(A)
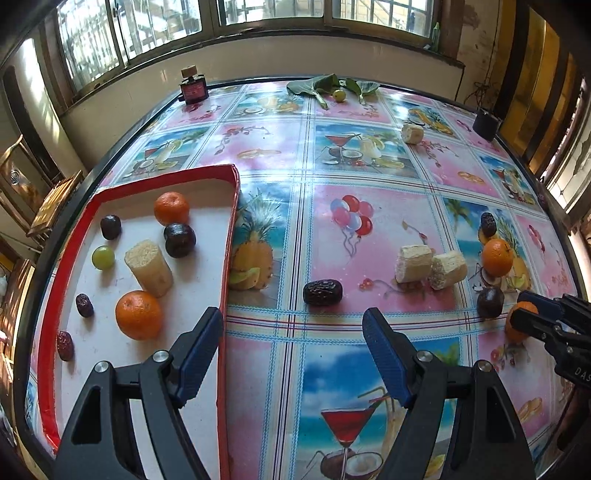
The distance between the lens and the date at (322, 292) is 0.142 metres.
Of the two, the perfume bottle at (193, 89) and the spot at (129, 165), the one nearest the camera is the spot at (129, 165).
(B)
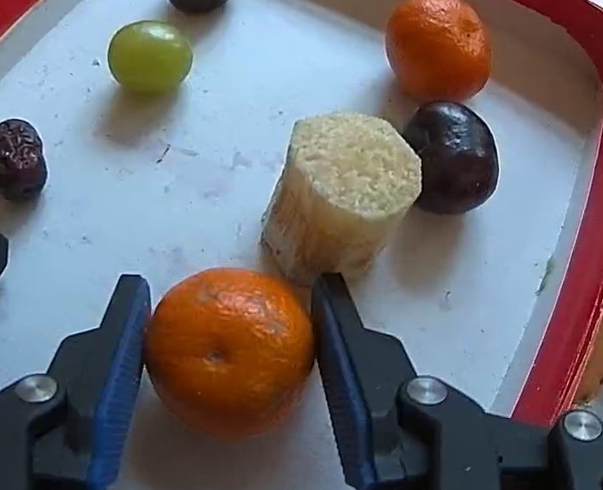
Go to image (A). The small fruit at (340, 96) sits 0.330 metres from the camera.
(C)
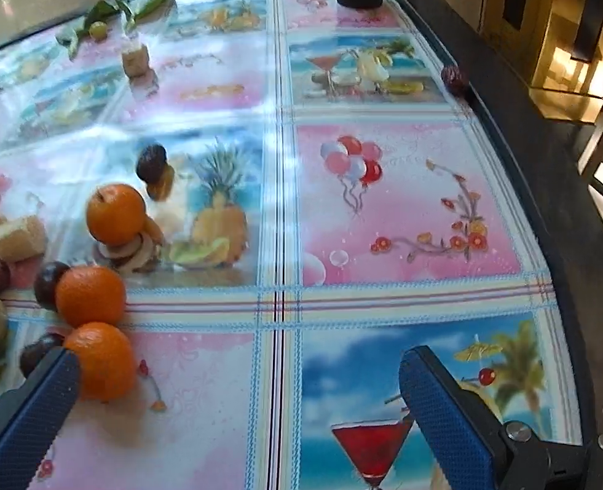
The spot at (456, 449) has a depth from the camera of 0.075 metres.
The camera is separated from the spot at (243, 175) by 0.227 metres.
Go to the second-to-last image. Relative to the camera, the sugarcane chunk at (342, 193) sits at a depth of 0.108 metres.
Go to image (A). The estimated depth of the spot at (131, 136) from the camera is 0.326 metres.
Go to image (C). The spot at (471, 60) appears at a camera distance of 0.292 metres.
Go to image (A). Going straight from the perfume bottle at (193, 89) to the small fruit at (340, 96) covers 0.303 metres.
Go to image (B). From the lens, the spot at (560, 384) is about 0.105 metres away.
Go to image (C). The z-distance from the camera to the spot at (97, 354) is 0.134 metres.
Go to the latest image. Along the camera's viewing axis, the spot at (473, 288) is 0.177 metres out.
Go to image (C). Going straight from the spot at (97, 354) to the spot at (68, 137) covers 0.220 metres.
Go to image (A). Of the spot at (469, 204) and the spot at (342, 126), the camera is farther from the spot at (342, 126).
